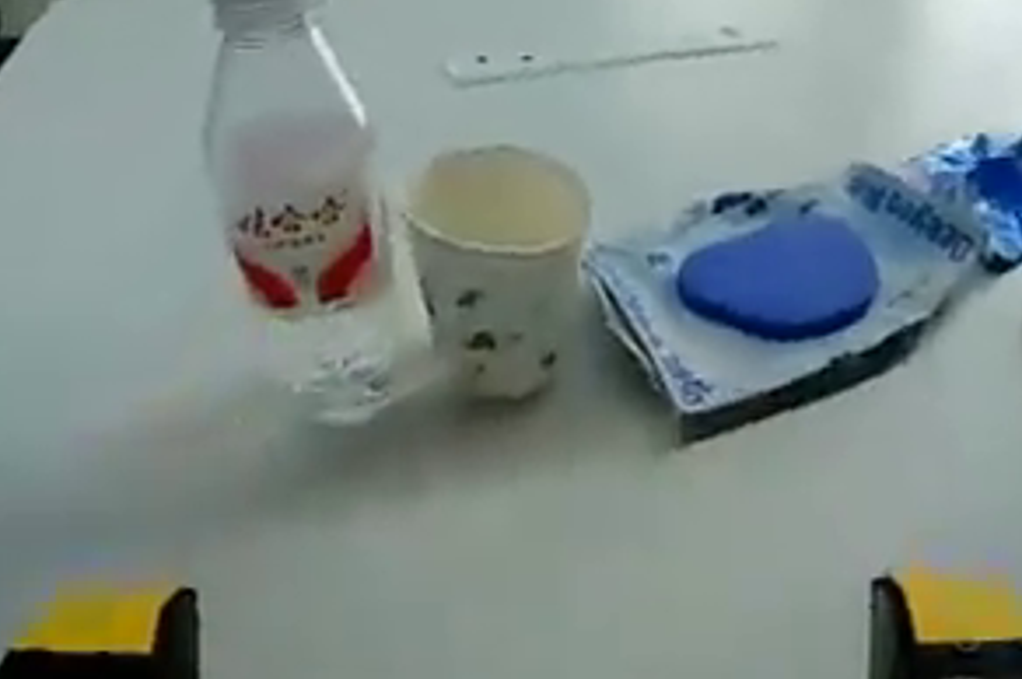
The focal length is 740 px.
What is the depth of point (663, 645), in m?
0.21
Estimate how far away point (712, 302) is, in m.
0.32
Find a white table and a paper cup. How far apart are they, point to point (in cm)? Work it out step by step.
White table: at (547, 589), depth ≈ 22.6 cm
Paper cup: at (491, 267), depth ≈ 24.5 cm
Offset across the image ≈ 10.7 cm
Depth offset = 24.5 − 22.6 = 1.9 cm
Total distance = √(offset across the image² + depth offset²) = √(10.7² + 1.9²) = 10.9 cm
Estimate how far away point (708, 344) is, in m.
0.31
